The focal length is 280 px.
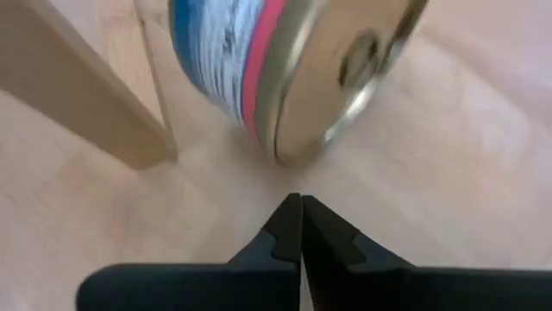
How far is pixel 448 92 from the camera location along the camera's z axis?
13.1 cm

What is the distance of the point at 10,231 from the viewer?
0.113 metres

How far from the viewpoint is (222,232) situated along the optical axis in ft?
0.364

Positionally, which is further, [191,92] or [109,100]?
[191,92]

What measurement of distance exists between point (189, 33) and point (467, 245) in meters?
0.121

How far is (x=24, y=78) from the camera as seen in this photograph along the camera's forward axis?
64 millimetres

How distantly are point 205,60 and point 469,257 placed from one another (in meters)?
0.116

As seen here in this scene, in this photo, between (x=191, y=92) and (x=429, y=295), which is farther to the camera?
(x=191, y=92)

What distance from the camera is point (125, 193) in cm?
11.8

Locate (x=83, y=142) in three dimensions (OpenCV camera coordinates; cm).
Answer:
(-8.9, -0.6, 12.7)

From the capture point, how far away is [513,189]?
0.374ft

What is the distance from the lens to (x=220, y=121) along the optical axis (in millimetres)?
128

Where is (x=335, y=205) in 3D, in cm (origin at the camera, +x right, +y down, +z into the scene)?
(2.3, 1.9, 11.4)

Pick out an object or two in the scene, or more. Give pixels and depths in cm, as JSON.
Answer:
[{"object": "shelf", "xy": [95, 95], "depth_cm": 7.5}]

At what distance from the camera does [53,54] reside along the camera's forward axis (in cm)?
6.1

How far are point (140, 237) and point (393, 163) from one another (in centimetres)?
10.9

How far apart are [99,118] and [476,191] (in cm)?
14.1

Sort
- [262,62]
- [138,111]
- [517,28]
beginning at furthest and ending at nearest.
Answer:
[517,28] > [138,111] > [262,62]
